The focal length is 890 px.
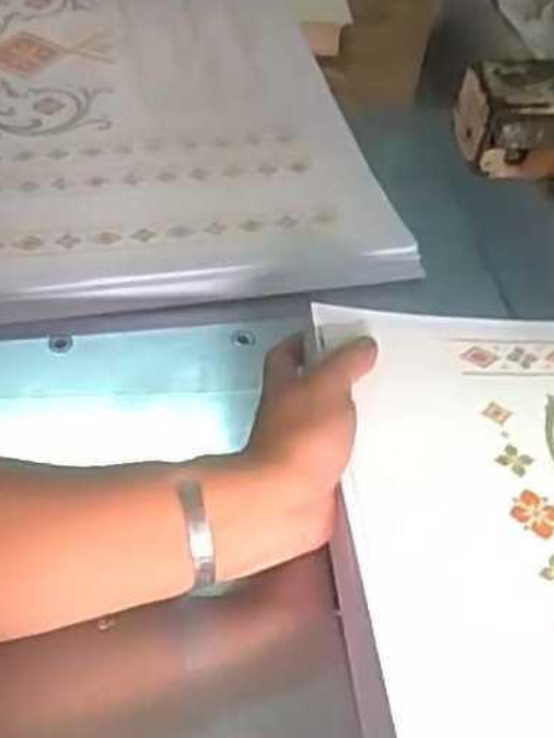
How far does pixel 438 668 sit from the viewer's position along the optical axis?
0.458m

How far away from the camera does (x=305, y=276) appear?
682 millimetres

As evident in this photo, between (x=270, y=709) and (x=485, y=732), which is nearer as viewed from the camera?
(x=485, y=732)

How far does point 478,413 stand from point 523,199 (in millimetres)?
291

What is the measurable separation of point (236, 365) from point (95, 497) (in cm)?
22.6

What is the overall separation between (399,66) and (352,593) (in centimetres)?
79.0

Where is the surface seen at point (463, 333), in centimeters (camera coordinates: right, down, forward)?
(12.2, -2.5, 59.5)

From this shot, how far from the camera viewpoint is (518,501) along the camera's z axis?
51.8 cm

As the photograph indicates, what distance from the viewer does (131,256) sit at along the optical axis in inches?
26.43

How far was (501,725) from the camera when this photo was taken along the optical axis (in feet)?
1.449

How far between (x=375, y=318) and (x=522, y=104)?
0.167 metres

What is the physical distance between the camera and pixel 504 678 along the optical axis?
455 millimetres

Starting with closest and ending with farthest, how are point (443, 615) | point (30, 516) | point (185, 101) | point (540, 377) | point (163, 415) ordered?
point (30, 516) → point (443, 615) → point (540, 377) → point (163, 415) → point (185, 101)

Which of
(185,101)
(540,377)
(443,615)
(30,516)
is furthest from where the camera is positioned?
(185,101)

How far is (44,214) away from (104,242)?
0.189 ft

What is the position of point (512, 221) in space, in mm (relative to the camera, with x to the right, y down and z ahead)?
(202, -128, 772)

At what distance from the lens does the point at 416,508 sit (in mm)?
505

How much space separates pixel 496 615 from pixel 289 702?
11.6 cm

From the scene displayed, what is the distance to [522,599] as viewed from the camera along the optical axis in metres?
0.481

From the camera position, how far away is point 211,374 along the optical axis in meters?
0.648

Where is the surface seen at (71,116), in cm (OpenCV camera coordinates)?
(-19.1, -23.4, 79.2)

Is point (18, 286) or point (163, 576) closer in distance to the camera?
point (163, 576)

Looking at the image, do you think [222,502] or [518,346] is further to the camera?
[518,346]
